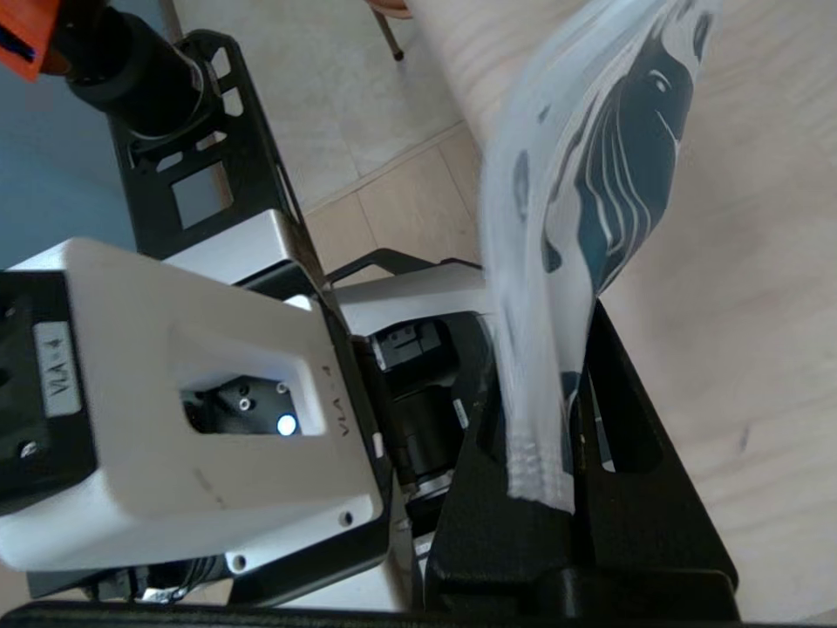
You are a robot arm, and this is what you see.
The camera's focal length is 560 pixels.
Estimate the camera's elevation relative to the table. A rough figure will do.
10 in
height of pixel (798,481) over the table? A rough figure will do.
0 in
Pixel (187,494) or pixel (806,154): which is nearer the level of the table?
pixel (806,154)
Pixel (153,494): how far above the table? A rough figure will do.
2 in
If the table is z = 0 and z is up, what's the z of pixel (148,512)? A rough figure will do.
2 in
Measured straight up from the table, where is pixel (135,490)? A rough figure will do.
2 in
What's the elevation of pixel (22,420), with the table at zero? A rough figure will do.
3 in
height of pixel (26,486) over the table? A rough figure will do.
4 in
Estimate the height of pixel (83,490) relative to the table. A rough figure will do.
3 in
